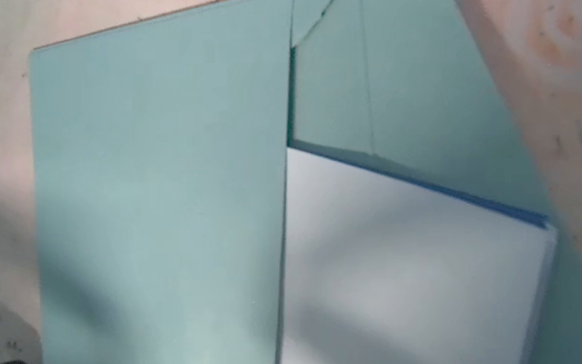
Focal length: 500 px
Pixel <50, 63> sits 16.1 cm from the camera.
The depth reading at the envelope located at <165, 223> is 14.2 cm.
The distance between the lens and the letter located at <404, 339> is 10.9 cm.
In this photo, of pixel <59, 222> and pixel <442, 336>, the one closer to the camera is pixel <442, 336>.
